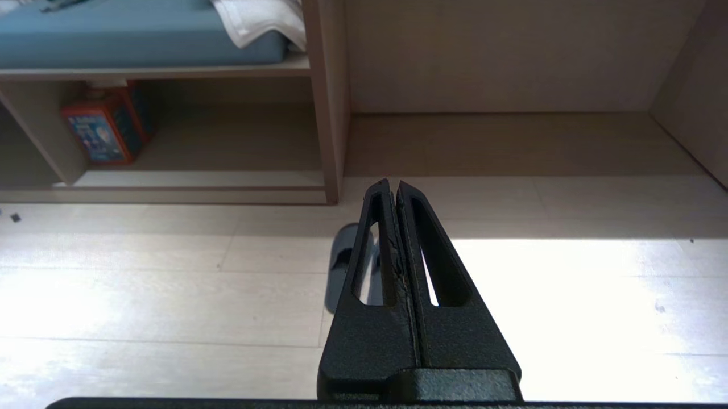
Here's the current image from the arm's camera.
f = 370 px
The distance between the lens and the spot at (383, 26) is 124.1 centimetres.
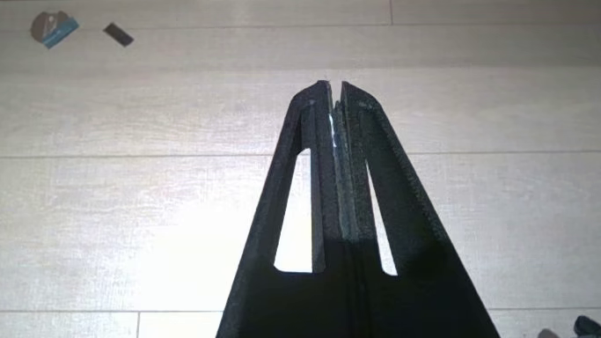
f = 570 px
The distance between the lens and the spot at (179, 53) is 79.3 centimetres.
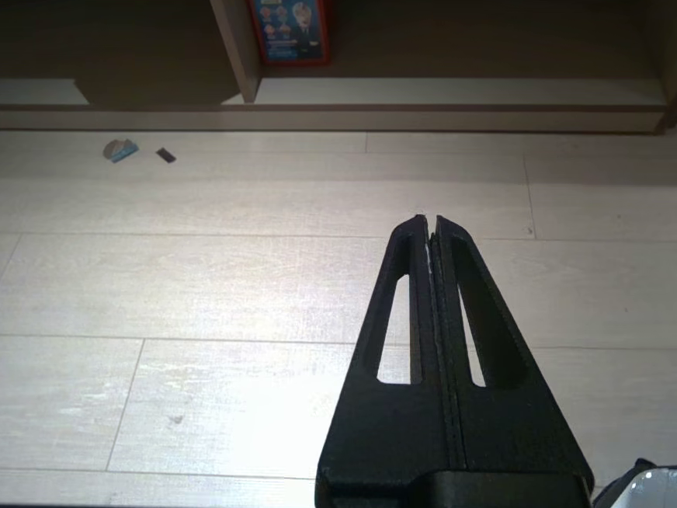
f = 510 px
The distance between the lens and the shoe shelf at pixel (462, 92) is 93.7 centimetres.
